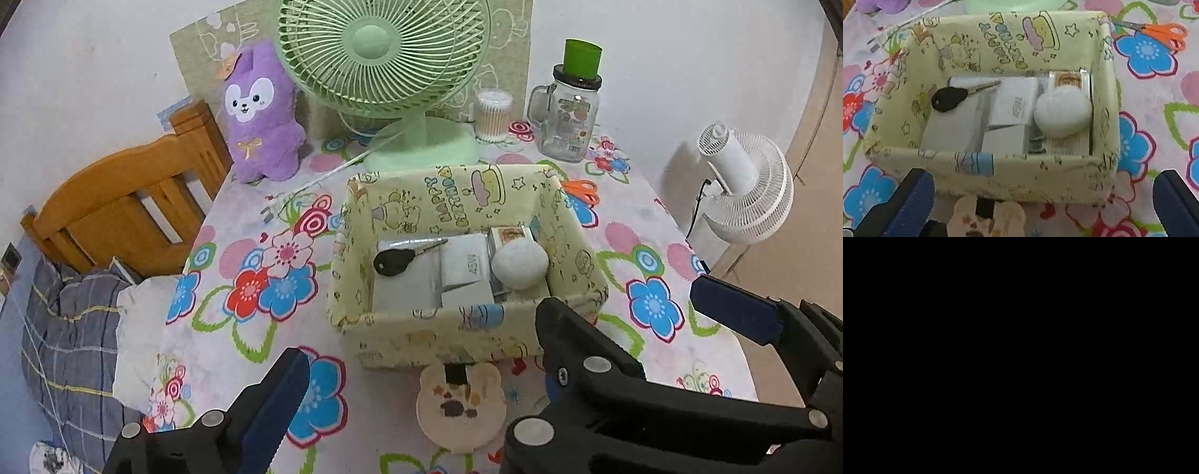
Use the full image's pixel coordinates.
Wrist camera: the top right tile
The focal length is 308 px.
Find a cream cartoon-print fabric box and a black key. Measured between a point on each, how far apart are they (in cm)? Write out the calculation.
Cream cartoon-print fabric box: at (1026, 183), depth: about 22.1 cm
Black key: at (950, 100), depth: about 30.6 cm
Offset across the image: about 10.1 cm
Depth offset = 30.6 - 22.1 = 8.5 cm
Distance = sqrt(offset across the image^2 + depth offset^2) = sqrt(10.1^2 + 8.5^2) = 13.2 cm
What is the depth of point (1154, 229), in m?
0.24
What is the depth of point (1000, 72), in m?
0.35
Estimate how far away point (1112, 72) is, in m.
0.24
